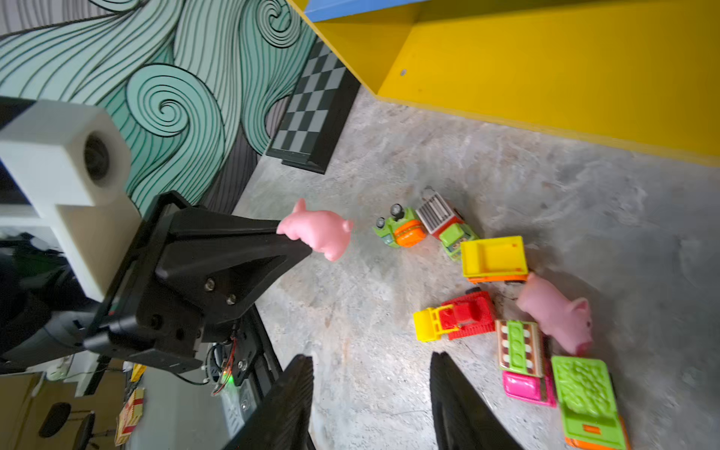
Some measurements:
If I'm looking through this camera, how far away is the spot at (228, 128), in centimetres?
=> 57.4cm
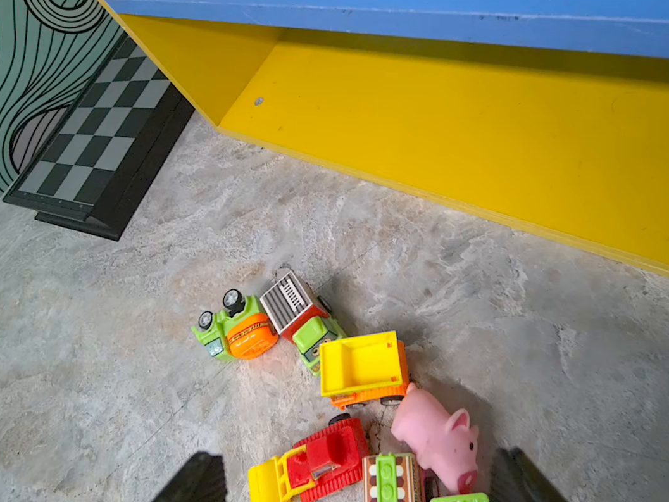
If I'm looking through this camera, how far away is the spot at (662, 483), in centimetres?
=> 17.8cm
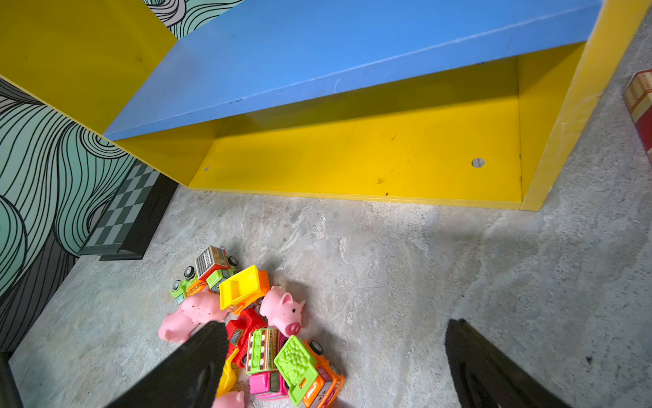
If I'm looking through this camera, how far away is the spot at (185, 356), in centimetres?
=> 7.1cm
